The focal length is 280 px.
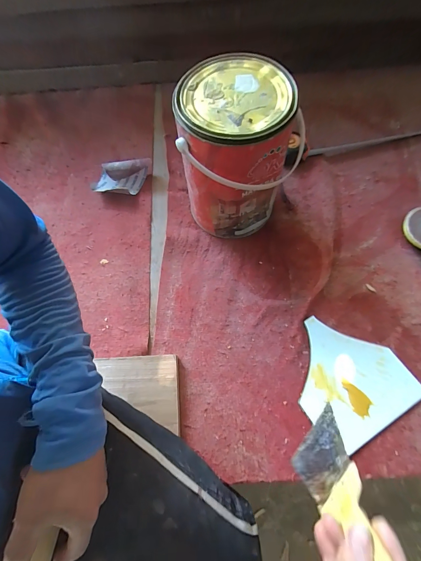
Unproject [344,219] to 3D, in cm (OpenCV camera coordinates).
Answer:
(28.4, -12.8, 60.1)

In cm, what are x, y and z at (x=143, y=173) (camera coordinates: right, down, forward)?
(-14.6, -23.4, 62.4)

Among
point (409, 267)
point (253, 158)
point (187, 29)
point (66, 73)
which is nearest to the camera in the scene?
point (253, 158)

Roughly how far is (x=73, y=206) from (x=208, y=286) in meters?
0.359

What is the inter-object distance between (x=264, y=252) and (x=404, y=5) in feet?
2.375

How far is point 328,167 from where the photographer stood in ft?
2.148

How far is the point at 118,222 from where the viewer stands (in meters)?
0.611

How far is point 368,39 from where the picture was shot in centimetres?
76.5

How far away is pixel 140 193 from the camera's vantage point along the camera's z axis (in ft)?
2.096

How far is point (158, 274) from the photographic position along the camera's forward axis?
565 mm

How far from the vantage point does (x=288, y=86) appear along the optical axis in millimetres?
401

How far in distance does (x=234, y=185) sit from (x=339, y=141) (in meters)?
0.398

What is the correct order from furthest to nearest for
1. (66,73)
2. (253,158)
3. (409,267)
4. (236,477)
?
(66,73) > (409,267) > (236,477) > (253,158)

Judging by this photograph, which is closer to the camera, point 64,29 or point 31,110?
point 64,29

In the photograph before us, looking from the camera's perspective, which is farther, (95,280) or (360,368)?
(95,280)

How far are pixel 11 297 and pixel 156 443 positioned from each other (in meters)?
0.260

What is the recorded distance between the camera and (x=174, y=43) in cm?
66.4

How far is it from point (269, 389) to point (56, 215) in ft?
1.870

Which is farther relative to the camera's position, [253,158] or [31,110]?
[31,110]

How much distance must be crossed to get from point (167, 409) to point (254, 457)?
0.515 ft

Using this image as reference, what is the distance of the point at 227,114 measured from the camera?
38.9cm

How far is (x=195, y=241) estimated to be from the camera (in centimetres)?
58.2

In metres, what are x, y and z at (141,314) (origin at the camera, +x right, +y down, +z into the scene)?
(-0.131, 0.063, 0.535)
